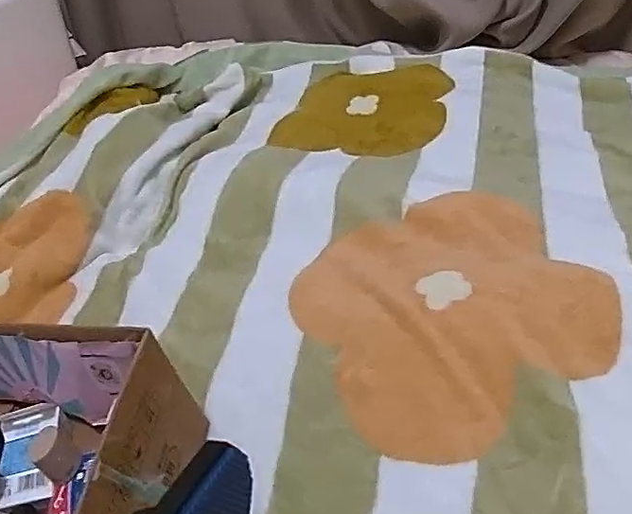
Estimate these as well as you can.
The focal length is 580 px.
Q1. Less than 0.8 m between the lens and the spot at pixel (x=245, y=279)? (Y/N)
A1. Y.

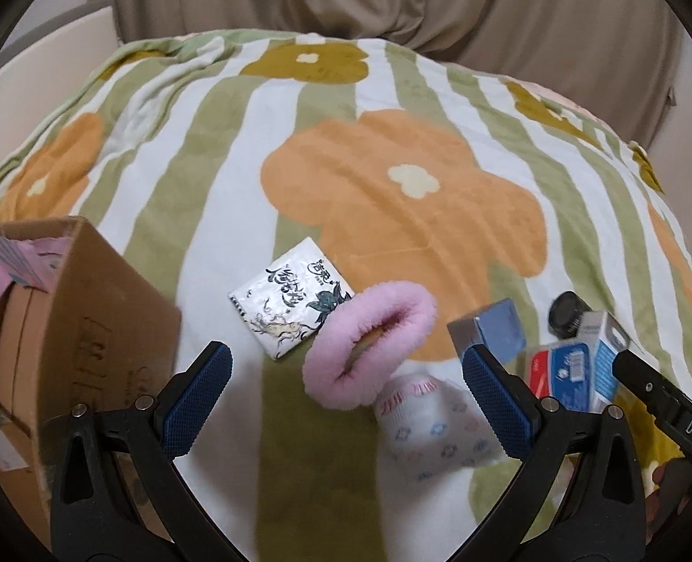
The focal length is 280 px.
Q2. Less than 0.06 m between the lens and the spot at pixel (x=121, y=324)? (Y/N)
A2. N.

